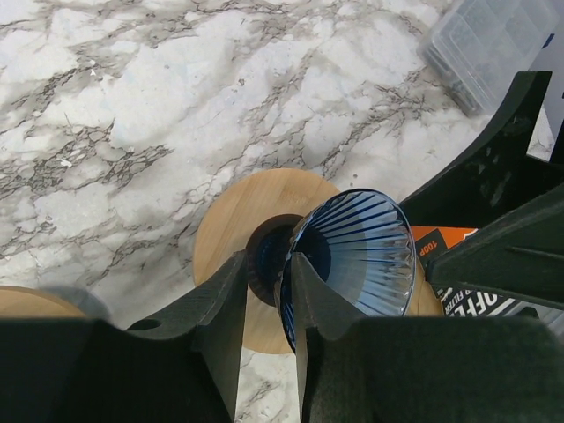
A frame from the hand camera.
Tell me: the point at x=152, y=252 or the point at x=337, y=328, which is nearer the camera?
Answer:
The point at x=337, y=328
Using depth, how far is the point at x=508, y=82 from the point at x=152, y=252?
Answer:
48.9 centimetres
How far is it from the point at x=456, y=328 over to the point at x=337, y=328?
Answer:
4.1 centimetres
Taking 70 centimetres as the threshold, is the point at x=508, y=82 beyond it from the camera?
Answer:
No
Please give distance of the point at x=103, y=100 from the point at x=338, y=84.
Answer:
25.3 centimetres
